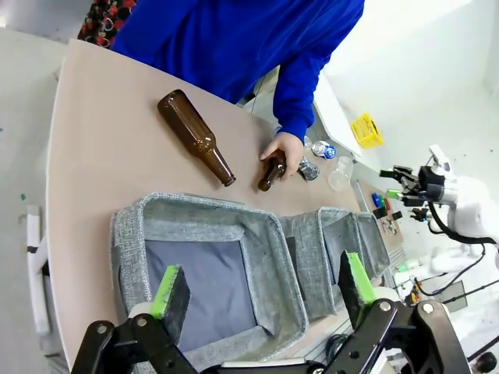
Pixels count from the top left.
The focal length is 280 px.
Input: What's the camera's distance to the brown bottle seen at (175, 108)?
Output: 45.5 centimeters
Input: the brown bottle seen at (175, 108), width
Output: 5.2 centimeters
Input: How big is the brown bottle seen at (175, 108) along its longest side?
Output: 19.4 centimeters
